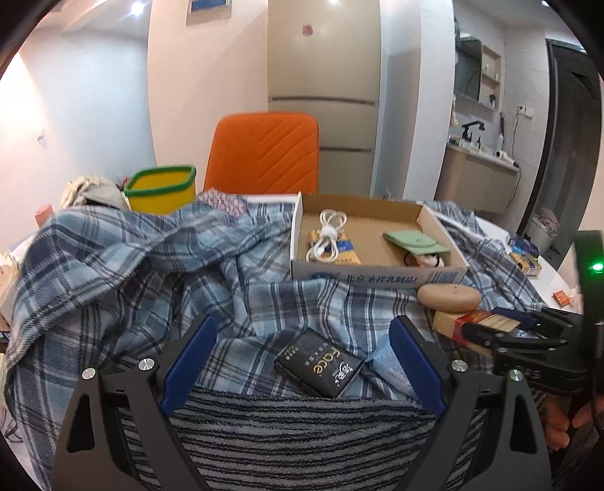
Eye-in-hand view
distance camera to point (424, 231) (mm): 383
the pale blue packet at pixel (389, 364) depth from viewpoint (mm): 174
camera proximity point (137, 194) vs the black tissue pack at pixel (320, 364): black tissue pack at pixel (320, 364)
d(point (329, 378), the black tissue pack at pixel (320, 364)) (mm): 15
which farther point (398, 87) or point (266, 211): point (398, 87)
